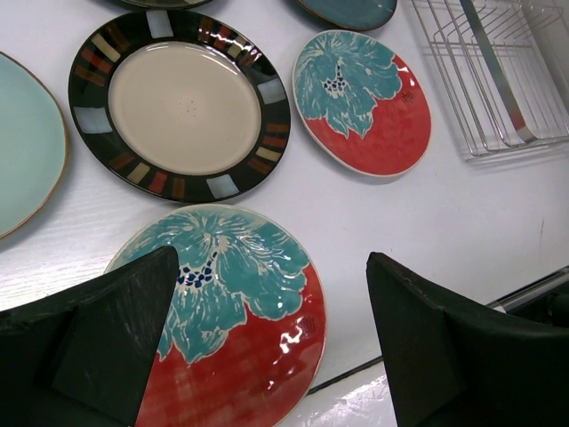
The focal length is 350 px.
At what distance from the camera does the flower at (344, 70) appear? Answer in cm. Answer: around 47.4 cm
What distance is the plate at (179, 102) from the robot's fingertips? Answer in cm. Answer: around 28.1 cm
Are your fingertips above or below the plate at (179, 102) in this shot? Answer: below
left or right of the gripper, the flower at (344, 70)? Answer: right
